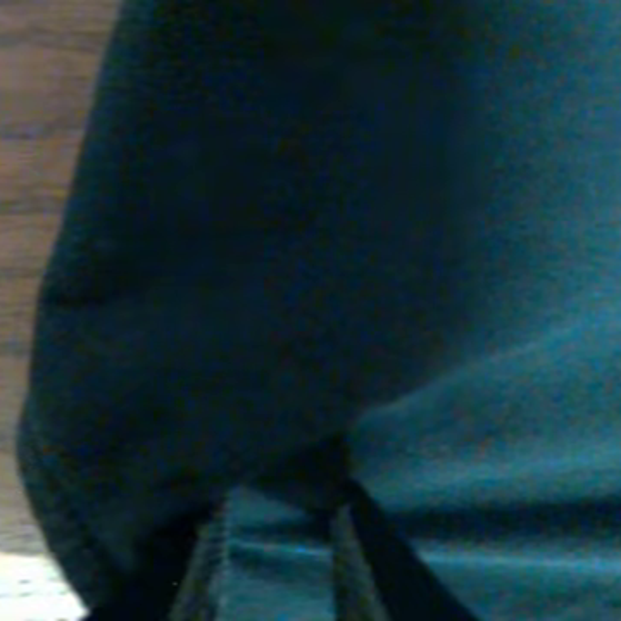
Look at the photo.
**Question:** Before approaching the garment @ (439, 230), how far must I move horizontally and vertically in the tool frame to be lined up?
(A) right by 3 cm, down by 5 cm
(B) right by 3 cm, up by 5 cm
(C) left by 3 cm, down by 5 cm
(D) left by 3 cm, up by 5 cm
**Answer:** B

